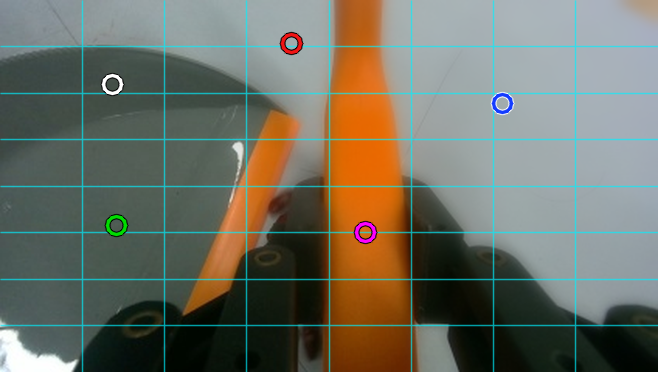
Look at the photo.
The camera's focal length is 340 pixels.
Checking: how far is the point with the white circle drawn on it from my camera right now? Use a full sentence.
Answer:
From the viewpoint of this photo, the point with the white circle drawn on it is 17.6 cm away.
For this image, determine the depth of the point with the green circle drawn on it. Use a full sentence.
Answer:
The camera sees the point with the green circle drawn on it at a depth of 15.8 cm.
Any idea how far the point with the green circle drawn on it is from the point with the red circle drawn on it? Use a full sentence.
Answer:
The straight-line distance between the point with the green circle drawn on it and the point with the red circle drawn on it is 14.0 cm.
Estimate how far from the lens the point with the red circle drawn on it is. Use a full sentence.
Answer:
The z-distance from the camera to the point with the red circle drawn on it is 20.7 cm.
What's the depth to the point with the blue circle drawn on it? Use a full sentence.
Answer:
The z-distance from the camera to the point with the blue circle drawn on it is 19.1 cm.
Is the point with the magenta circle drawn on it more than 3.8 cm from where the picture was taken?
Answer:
yes
